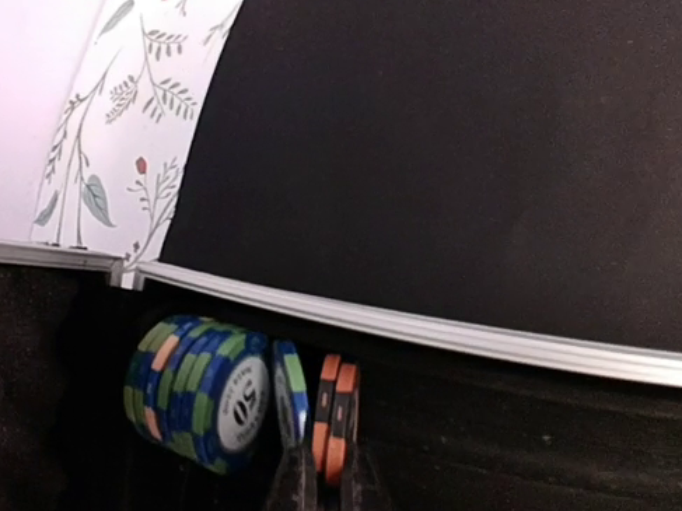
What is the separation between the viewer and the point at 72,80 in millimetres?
217

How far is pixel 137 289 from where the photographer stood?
0.124 m

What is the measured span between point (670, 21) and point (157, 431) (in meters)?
0.179

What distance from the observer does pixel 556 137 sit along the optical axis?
0.378ft

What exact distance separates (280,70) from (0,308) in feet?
0.379

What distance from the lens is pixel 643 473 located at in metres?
0.087

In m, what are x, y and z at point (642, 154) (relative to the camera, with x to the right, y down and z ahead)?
(0.078, -0.025, 0.105)

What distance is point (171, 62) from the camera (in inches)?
7.19

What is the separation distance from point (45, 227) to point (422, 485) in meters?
0.213

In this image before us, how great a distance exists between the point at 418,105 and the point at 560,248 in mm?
57

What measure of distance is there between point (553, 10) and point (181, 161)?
0.140m

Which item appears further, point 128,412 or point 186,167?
point 186,167

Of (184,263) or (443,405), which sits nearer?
(443,405)

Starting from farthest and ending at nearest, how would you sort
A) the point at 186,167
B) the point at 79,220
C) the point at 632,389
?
the point at 79,220
the point at 186,167
the point at 632,389

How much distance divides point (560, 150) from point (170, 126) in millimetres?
144

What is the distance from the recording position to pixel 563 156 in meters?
0.114

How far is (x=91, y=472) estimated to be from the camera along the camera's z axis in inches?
4.69

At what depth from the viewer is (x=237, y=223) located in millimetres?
156

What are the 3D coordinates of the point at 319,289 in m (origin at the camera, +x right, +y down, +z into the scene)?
(-0.006, 0.010, 0.141)

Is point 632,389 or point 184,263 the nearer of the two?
point 632,389

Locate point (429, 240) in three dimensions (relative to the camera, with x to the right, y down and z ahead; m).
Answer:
(0.024, -0.004, 0.128)

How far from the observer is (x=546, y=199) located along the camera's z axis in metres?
0.115

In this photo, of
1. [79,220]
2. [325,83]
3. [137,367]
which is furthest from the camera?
[79,220]
